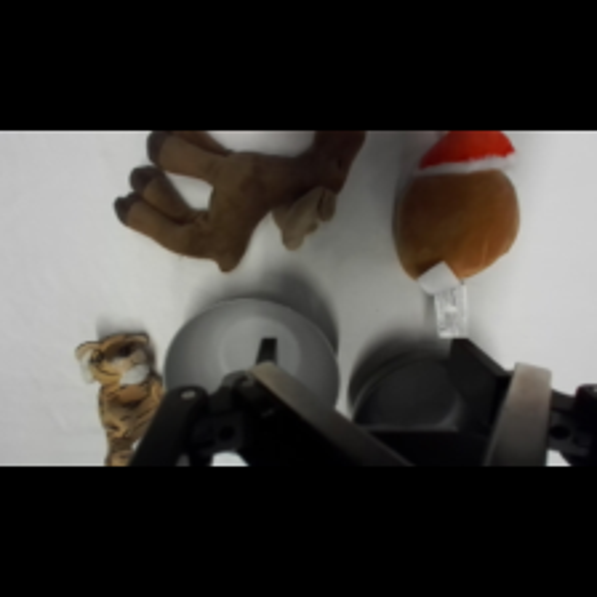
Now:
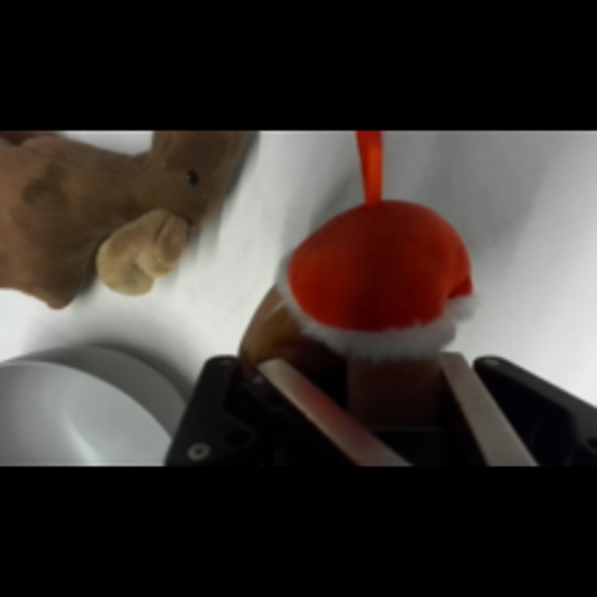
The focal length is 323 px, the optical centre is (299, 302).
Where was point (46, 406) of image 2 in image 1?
[210, 350]
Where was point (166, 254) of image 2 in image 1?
[327, 213]
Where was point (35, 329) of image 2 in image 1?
[198, 294]
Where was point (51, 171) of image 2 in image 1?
[255, 170]
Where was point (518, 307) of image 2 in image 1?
[534, 227]
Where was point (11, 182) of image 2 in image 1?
[232, 180]
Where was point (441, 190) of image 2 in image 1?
hidden
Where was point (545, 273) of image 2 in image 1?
[548, 201]
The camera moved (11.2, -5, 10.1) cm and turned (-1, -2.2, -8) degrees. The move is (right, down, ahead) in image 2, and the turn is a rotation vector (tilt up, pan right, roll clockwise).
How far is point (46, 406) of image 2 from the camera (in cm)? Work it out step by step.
Match in image 1: (210, 350)
Lens distortion: small
Corrected for the turn = (210, 350) rotated by (1, 2.2, 8) degrees = (218, 332)
Disparity in x = 218 - 46 = 172 px
Pixels from centre = 218 - 299 = -81 px
Depth = (focal length * move right - pixels from centre * move ahead) / disparity = (323 * 11.2 - (-81) * 10.1) / 172 = (3617.6 - (-818.1)) / 172 = 4435.7 / 172 = 25.8 cm
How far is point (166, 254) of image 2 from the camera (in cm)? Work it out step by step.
Match in image 1: (327, 213)
Lens distortion: small
Corrected for the turn = (327, 213) rotated by (1, 2.2, 8) degrees = (352, 212)
Disparity in x = 352 - 166 = 186 px
Pixels from centre = 352 - 299 = 53 px
Depth = (focal length * move right - pixels from centre * move ahead) / disparity = (323 * 11.2 - 53 * 10.1) / 186 = (3617.6 - 535.3) / 186 = 3082.3 / 186 = 16.6 cm
